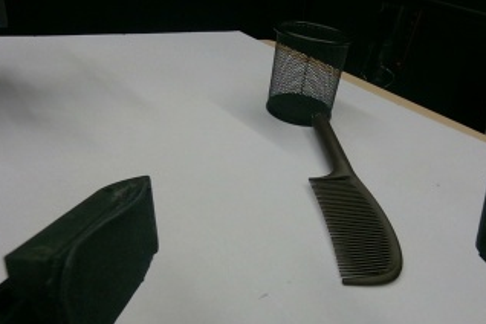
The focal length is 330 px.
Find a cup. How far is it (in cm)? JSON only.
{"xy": [306, 72], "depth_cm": 35.7}
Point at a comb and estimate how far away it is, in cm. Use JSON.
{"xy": [355, 214], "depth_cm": 26.0}
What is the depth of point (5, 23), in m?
0.248
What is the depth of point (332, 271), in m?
0.220
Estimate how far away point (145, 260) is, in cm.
7.9
